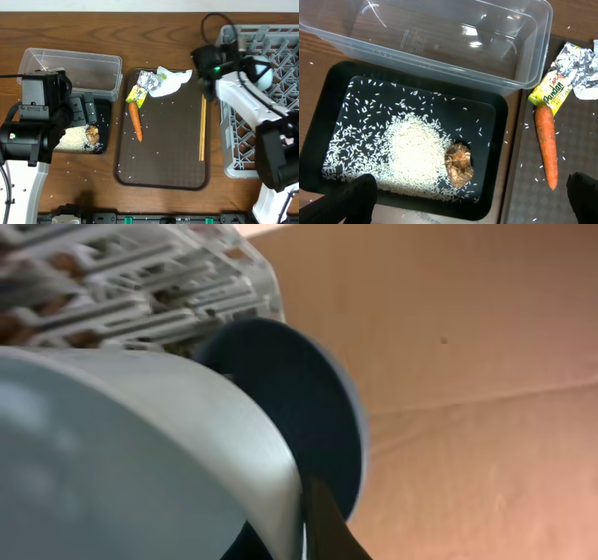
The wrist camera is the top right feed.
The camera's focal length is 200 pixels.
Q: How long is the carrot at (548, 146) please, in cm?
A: 13.4 cm
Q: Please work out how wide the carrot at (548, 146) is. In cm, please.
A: 2.4 cm
